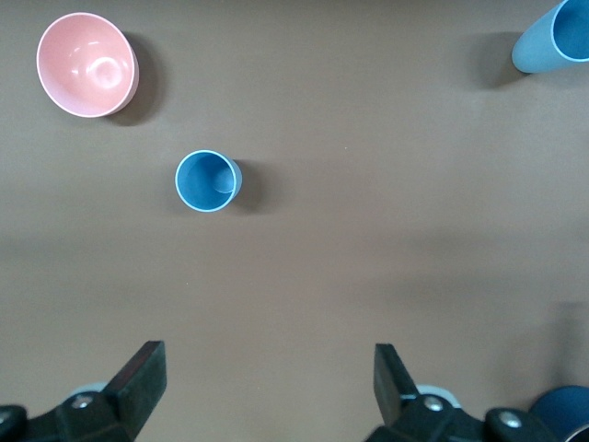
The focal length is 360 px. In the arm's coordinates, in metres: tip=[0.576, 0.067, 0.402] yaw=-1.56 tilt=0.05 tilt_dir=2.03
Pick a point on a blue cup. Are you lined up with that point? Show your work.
Blue cup: pixel (207, 175)
Going straight down, the gripper lands at: (298, 225)
Gap right in the picture ≈ -0.138 m
Gap up in the picture ≈ 0.079 m
Picture right, in the arm's axes = (cos(yaw), sin(yaw)) = (cos(-1.56), sin(-1.56)) = (0.011, -1.000)
Picture up, in the arm's axes = (-sin(yaw), cos(yaw)) = (1.000, 0.011)
Move = gap right * picture right + gap up * picture up = -0.138 * (0.011, -1.000) + 0.079 * (1.000, 0.011) = (0.077, 0.139) m
Target = tip + move = (0.576, 0.067) + (0.077, 0.139) = (0.653, 0.206) m
Length of the move = sqrt(0.077^2 + 0.139^2) = 0.159 m
Lined up (within 0.02 m)? 0.159 >= 0.02, so no
